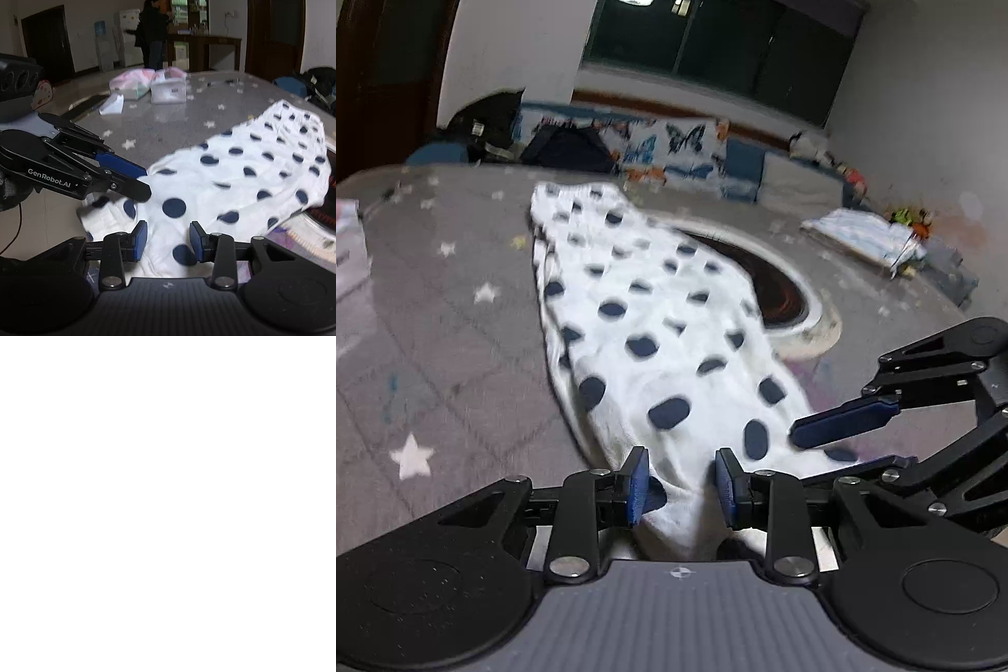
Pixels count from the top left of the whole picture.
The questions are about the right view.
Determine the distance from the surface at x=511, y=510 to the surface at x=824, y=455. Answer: 174 mm
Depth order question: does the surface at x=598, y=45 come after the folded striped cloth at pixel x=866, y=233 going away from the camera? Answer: Yes
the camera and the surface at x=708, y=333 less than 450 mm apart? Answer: Yes
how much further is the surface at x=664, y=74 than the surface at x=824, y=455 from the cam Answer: 2097 mm
